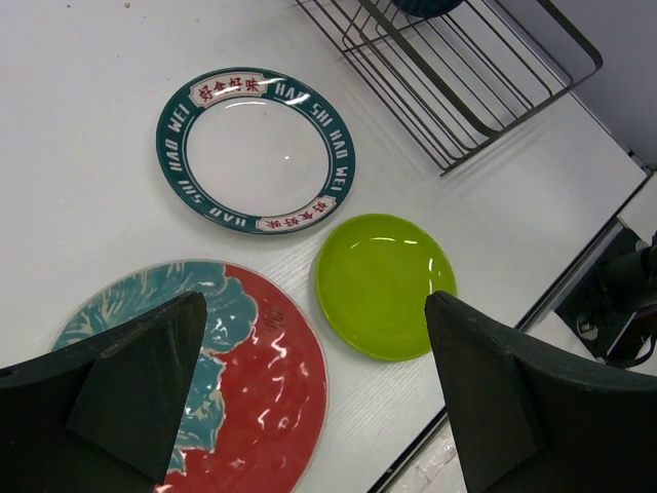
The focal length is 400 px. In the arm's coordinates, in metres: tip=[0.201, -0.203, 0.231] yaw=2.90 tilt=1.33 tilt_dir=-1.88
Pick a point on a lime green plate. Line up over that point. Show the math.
Lime green plate: at (380, 266)
Where the gripper would land: (257, 374)
Error right in the image ~ 0.117 m
Error up in the image ~ 0.111 m
Image right, in the arm's axes = (cos(yaw), sin(yaw)) = (cos(2.90), sin(2.90)) = (-0.971, 0.239)
Image up, in the arm's axes = (-sin(yaw), cos(yaw)) = (-0.239, -0.971)
Move = error right * image right + error up * image up = 0.117 * (-0.971, 0.239) + 0.111 * (-0.239, -0.971) = (-0.140, -0.080) m
Target = tip + move = (0.201, -0.203) + (-0.140, -0.080) = (0.061, -0.283) m
Length of the move = sqrt((-0.140)**2 + (-0.080)**2) = 0.161 m
Already lined up (within 0.02 m)? 0.161 >= 0.02, so no
